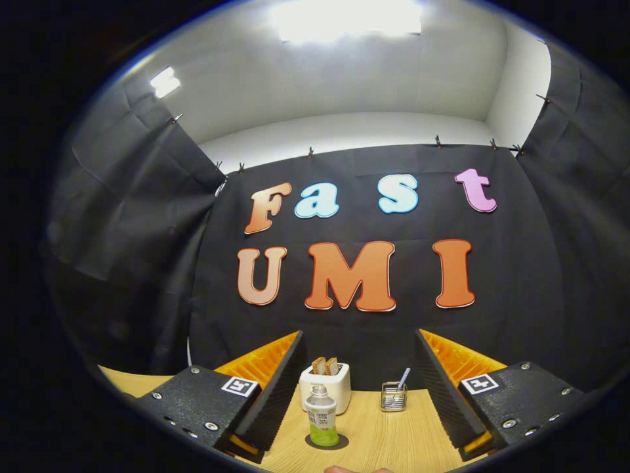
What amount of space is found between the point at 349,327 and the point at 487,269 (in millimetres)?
569

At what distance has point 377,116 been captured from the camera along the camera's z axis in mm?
2039

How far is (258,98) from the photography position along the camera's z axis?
2.022 m

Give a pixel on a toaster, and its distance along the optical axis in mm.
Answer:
(331, 383), 416 mm

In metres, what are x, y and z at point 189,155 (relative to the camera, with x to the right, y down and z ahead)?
(-0.957, -0.671, 1.279)

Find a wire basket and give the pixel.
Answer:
[394,397]

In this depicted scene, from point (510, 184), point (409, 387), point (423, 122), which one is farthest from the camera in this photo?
point (423, 122)

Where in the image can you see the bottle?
[323,416]

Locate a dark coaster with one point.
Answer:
(340, 443)

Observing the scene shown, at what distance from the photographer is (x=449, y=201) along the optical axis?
0.770 m

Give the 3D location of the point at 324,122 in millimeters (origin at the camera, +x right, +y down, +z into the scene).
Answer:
(38, -1535, 2213)

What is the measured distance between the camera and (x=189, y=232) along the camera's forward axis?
4.064ft

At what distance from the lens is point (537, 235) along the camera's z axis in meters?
0.526

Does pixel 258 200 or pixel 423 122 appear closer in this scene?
pixel 258 200

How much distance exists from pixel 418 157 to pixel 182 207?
145.8 centimetres

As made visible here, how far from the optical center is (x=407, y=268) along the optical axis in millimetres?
711

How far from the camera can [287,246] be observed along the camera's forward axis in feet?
3.203

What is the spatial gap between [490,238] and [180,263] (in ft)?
5.157

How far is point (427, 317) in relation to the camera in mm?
605

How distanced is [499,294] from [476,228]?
0.316m

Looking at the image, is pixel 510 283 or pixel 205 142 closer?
pixel 510 283
